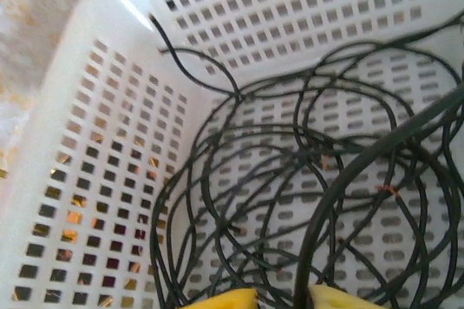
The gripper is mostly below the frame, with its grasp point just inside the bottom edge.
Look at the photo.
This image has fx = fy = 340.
### how far ahead of the gripper tips is the white basket seen at (82,152) along its axis
About 4.6 inches

### Follow the gripper's pointing line: does it get within 2 inches of the white basket seen at (82,152)? True or false?
False

